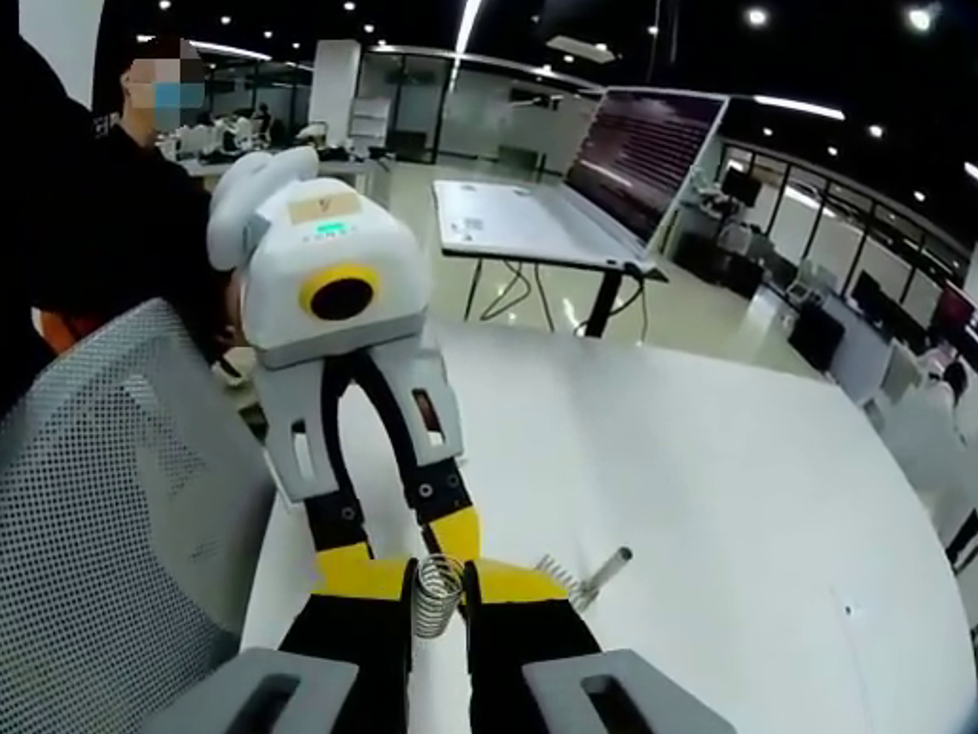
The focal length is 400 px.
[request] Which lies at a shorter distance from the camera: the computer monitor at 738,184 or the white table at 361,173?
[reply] white table
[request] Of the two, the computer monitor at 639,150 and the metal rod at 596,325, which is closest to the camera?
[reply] computer monitor
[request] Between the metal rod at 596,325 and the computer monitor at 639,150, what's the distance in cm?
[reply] 33.2
